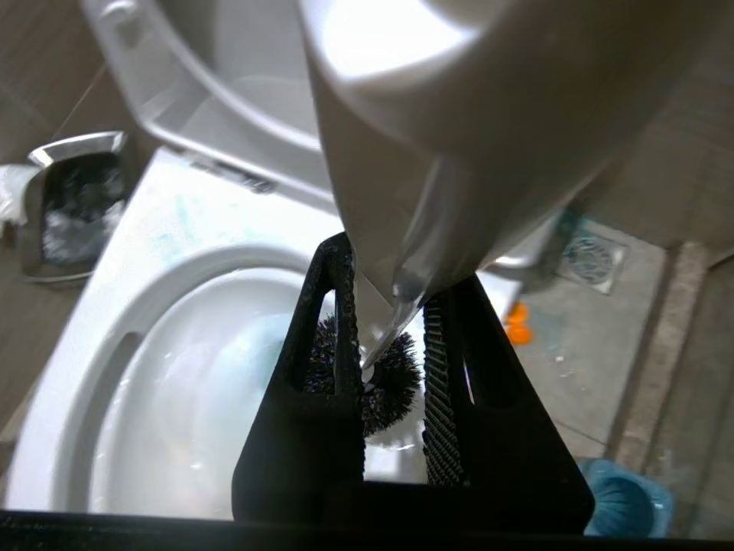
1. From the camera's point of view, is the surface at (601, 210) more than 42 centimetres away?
Yes.
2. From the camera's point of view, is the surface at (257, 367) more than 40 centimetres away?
Yes.
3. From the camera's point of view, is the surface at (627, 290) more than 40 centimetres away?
Yes.
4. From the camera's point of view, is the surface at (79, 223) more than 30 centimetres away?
Yes.
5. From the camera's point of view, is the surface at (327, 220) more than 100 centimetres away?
No.
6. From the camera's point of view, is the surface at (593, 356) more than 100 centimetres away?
No.
